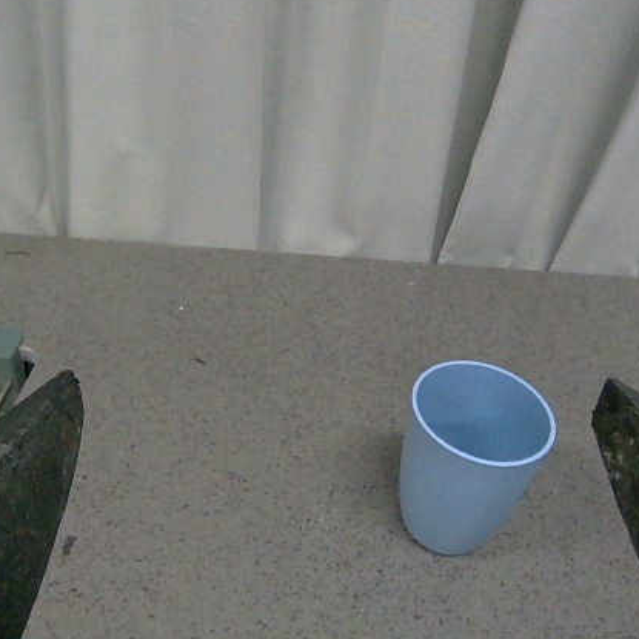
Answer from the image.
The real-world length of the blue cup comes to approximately 4.5 in.
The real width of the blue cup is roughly 2.8 in.
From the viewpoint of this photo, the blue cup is 15.1 in away.
